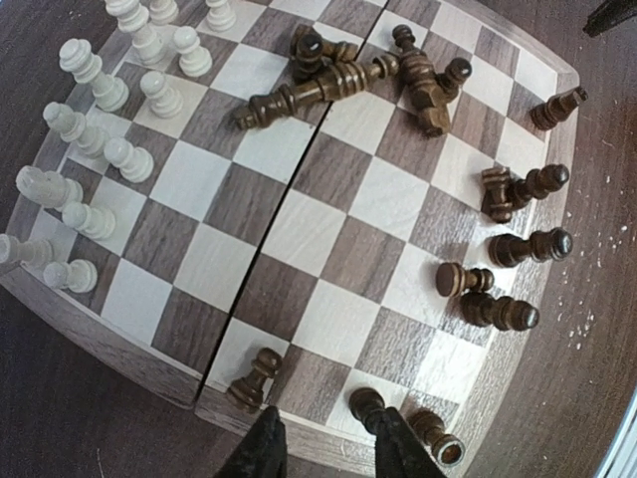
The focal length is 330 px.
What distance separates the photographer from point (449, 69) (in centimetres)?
13.6

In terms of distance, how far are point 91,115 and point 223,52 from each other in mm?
79

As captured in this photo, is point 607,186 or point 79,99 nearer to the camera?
point 79,99

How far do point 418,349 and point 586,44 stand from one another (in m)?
0.32

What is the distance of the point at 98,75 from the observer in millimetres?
114

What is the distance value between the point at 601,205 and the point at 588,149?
0.144 ft

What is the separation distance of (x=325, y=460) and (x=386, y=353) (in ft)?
0.20

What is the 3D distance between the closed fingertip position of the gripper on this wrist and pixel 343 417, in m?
0.05

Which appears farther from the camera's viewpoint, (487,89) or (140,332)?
(487,89)

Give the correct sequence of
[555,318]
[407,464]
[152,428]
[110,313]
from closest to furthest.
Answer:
1. [407,464]
2. [110,313]
3. [152,428]
4. [555,318]

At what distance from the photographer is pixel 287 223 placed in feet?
0.47

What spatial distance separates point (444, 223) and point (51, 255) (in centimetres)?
19.7

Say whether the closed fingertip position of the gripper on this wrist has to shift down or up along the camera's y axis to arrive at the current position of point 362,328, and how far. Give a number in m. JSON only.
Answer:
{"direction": "up", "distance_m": 0.018}

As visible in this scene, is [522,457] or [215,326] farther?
[522,457]

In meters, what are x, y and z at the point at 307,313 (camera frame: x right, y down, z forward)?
(-0.009, 0.028, 0.142)

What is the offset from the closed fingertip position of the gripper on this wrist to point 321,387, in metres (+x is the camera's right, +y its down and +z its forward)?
(-0.004, 0.008, 0.047)

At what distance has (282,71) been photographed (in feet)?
0.49

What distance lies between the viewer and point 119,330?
0.13 m

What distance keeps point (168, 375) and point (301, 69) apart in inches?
6.00

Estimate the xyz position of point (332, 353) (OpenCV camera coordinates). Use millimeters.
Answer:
(2, 45, 141)

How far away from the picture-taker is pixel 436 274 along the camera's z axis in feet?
0.49

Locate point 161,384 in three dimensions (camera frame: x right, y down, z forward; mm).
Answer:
(-76, 62, 132)

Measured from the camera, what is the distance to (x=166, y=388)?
13.2 centimetres

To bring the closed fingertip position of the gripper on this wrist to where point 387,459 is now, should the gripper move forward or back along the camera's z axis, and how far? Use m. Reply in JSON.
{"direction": "back", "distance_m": 0.019}

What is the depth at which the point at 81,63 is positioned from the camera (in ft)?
0.33

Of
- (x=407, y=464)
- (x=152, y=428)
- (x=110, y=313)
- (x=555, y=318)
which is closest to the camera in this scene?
(x=407, y=464)

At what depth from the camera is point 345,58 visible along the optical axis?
0.14 metres
